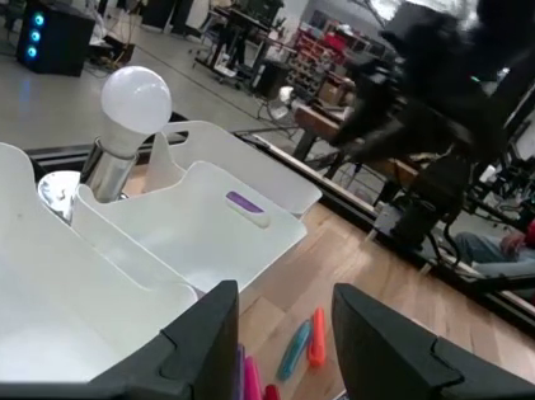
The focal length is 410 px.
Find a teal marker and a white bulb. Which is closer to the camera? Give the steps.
Teal marker: at (299, 342), depth ≈ 38.1 cm
White bulb: at (135, 94), depth ≈ 32.8 cm
Comparison: 32.8 < 38.1
Closer: white bulb
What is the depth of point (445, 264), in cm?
71.2
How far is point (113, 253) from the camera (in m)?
0.275
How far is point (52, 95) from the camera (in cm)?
279.3
